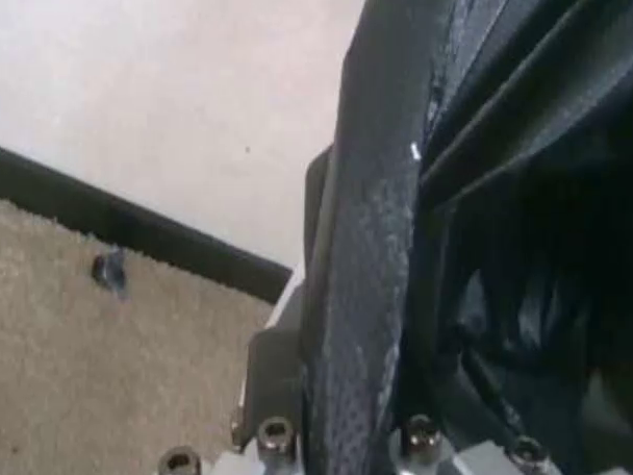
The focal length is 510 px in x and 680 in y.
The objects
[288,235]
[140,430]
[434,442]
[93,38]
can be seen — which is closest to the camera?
[434,442]

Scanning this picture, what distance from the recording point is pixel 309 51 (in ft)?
1.490

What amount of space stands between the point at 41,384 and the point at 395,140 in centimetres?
47.7

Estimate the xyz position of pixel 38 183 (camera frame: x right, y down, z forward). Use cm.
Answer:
(-29.4, -4.3, 52.0)

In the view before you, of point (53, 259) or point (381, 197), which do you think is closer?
point (381, 197)

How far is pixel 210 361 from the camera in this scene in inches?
23.28

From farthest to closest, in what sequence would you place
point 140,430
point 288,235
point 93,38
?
point 288,235 → point 140,430 → point 93,38

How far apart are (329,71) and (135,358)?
30.6 centimetres

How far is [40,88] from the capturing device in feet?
1.496

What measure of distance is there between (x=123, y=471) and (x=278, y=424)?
1.467 feet

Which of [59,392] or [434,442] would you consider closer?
[434,442]

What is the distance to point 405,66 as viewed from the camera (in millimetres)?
114

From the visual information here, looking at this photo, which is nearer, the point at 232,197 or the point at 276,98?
the point at 276,98

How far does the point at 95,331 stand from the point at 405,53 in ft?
1.625

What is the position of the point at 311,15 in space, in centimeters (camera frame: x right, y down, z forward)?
(-0.5, -13.8, 43.3)

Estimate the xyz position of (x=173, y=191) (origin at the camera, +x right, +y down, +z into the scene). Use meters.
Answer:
(-0.157, -0.038, 0.552)

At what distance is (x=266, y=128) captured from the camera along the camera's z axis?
50.5 cm

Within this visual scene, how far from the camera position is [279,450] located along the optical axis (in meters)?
0.096

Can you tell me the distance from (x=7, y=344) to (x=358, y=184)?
0.483 m

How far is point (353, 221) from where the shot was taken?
0.107m

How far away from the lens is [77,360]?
50.2 cm

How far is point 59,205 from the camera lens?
538mm
